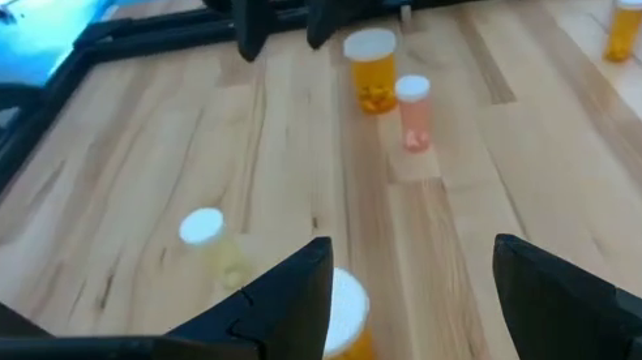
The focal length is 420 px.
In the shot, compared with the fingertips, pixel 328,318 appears lower.
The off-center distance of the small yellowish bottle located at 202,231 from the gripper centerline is 11cm left.
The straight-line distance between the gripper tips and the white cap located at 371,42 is 30cm.
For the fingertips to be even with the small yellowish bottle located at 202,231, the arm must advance 13cm.
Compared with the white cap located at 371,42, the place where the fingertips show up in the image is lower.
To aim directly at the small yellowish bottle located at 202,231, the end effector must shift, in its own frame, down.
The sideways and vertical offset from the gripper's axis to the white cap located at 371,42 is 1cm left and 4cm up.
